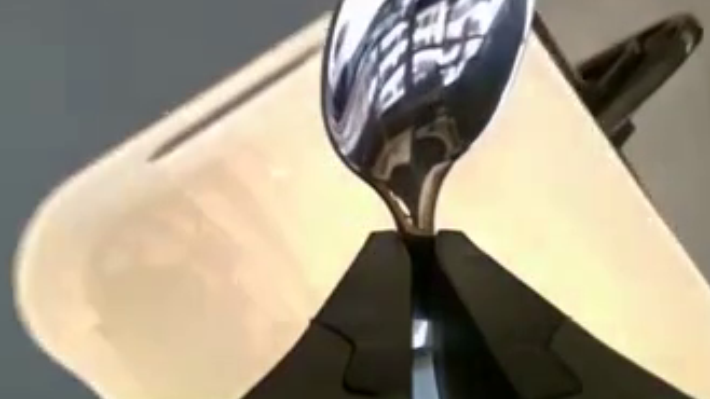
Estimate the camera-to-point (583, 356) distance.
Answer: Roughly 2.7 inches.
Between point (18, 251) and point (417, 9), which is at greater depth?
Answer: Point (18, 251) is deeper.
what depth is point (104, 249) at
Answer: Around 8.6 inches.
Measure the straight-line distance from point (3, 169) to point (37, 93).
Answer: Around 1.0 inches, point to point.
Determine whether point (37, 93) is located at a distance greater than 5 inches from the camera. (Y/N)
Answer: Y
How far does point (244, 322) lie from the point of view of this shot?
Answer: 8.9 inches, roughly.
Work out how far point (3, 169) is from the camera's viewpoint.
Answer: Close to 8.4 inches.
